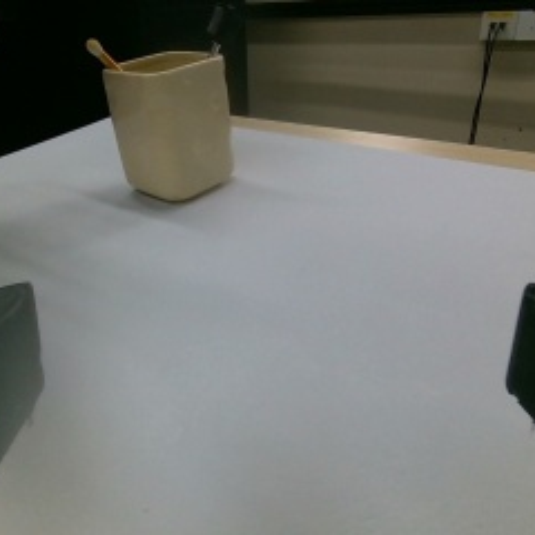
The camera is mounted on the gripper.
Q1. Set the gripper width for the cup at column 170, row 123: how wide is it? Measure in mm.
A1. 98 mm

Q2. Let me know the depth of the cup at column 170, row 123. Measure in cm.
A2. 38.0 cm

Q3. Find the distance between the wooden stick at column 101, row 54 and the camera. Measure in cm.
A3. 39.8 cm

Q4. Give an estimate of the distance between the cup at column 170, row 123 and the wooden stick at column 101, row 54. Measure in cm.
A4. 8.8 cm

